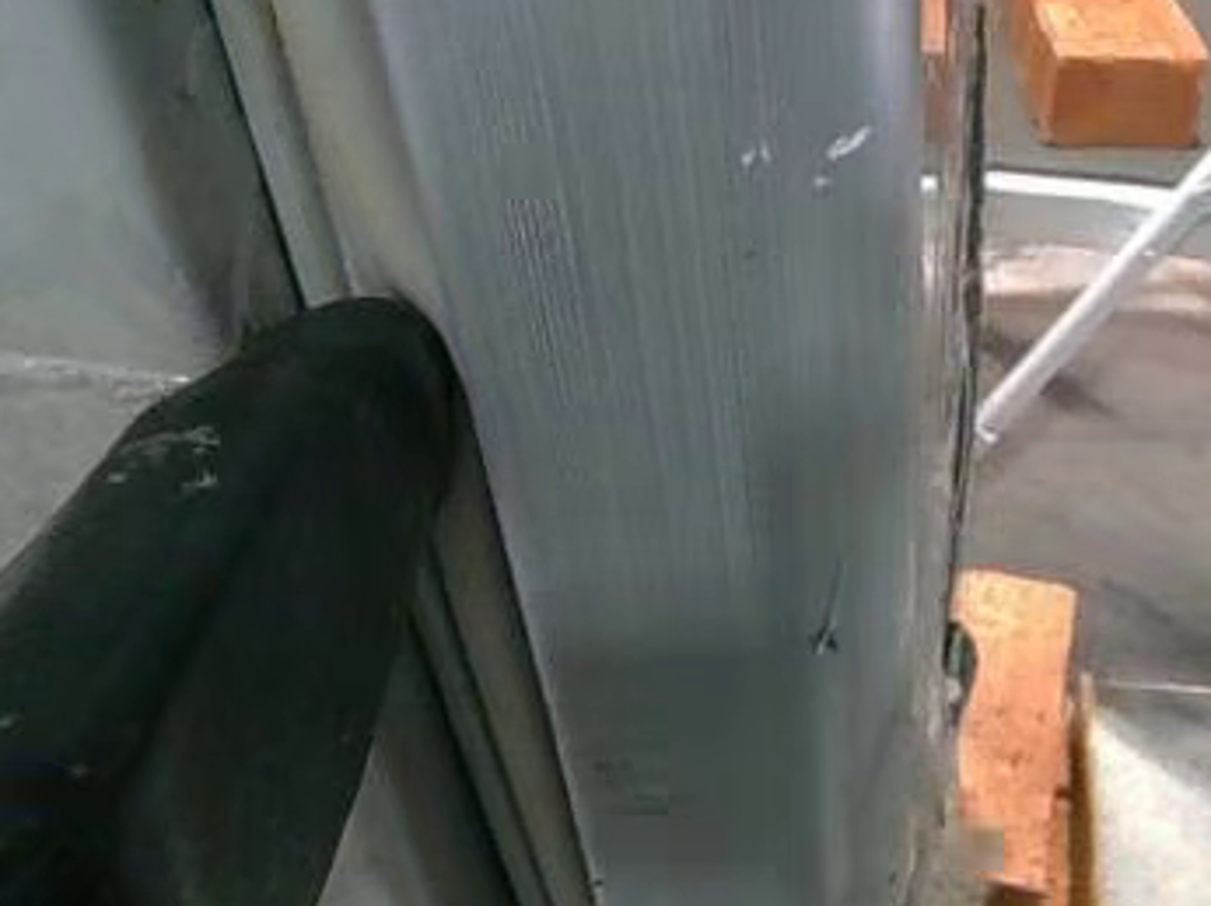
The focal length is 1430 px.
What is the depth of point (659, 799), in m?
0.12
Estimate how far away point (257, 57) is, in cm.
8.9
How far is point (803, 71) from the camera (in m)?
0.08
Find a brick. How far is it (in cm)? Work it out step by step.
Pixel: (1111, 57)
Endpoints: (1009, 36), (1198, 36)
Apparent span = 1198 - 1009 = 189 px
Actual span ≈ 12.0 cm
Distance = focal length · actual span / apparent span = 1430 · 12.0 / 189 = 90.8 cm
